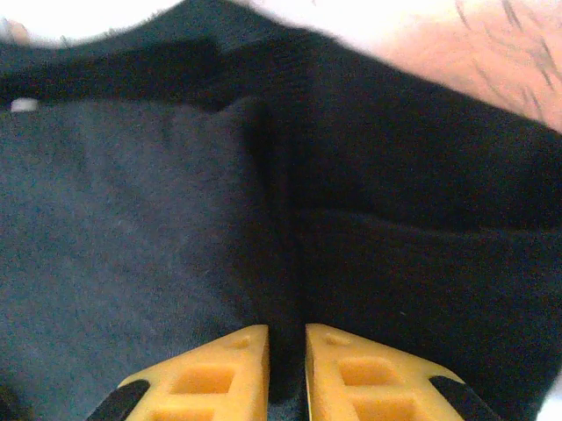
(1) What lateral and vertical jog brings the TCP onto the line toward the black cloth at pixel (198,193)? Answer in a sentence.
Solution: For the TCP to aim directly at the black cloth at pixel (198,193), the required in-plane correction is 2.4 cm left and 3.7 cm up.
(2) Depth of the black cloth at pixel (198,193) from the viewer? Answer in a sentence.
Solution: The depth of the black cloth at pixel (198,193) is 9.1 cm.
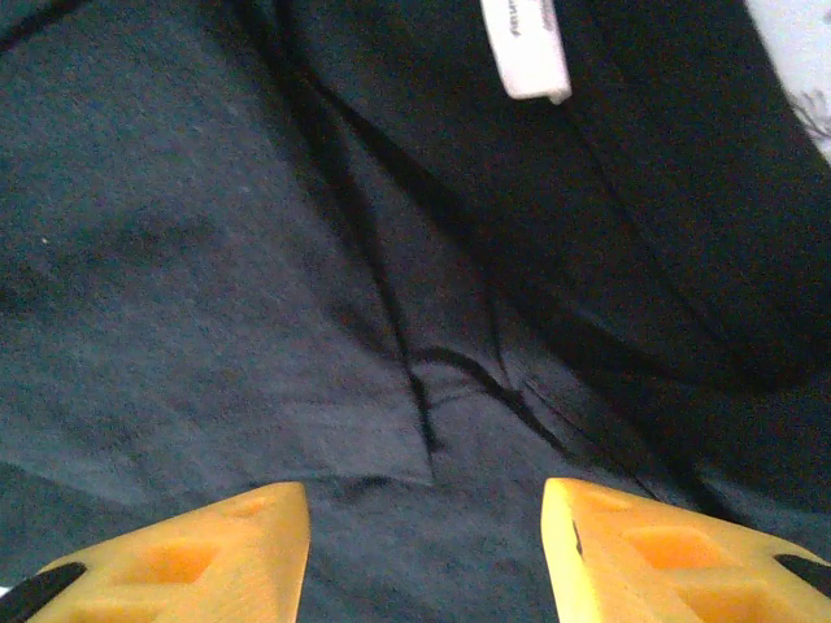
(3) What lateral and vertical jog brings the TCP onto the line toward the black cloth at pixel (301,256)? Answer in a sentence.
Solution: For the TCP to aim directly at the black cloth, the required in-plane correction is 2.7 cm left and 3.4 cm up.
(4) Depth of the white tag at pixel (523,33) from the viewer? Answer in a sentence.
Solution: The depth of the white tag at pixel (523,33) is 8.1 cm.
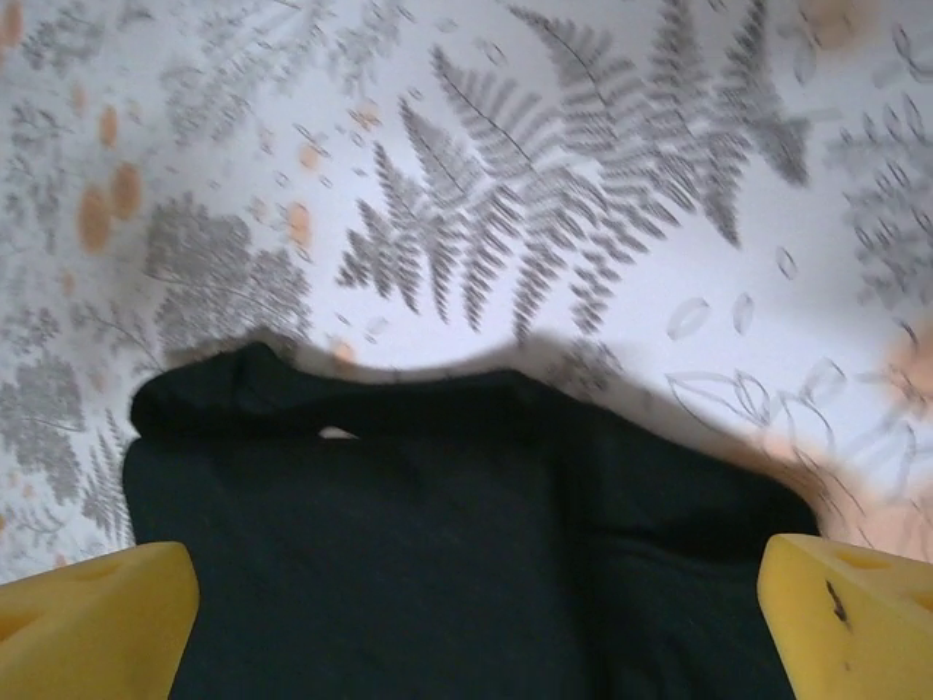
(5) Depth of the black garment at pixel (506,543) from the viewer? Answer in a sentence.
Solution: The depth of the black garment is 16.5 cm.
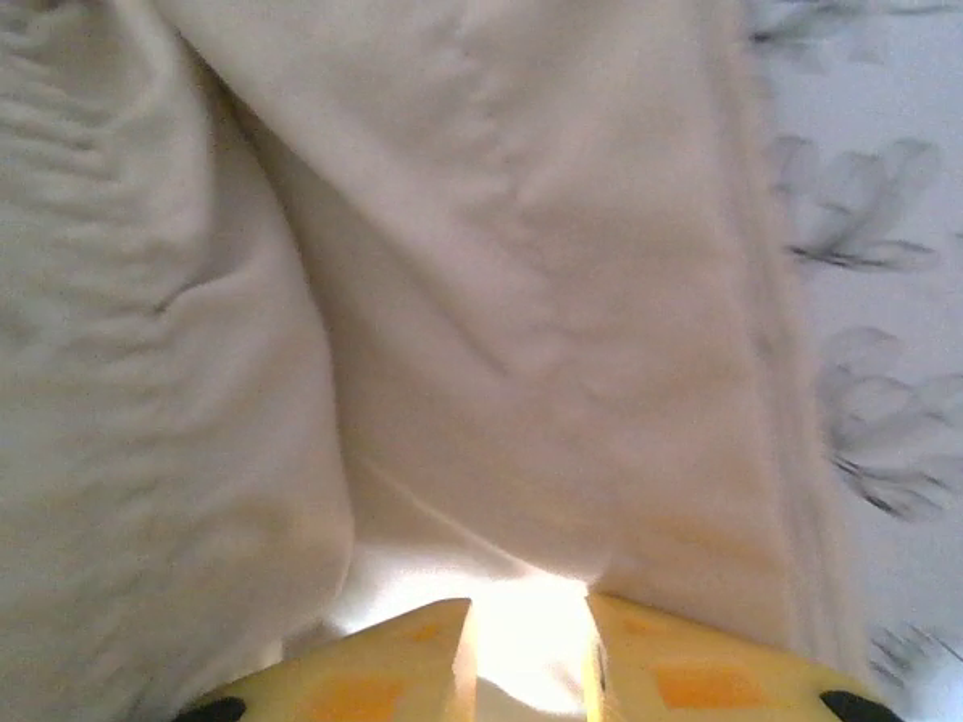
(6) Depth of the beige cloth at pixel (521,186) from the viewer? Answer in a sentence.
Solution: The depth of the beige cloth at pixel (521,186) is 6.8 cm.
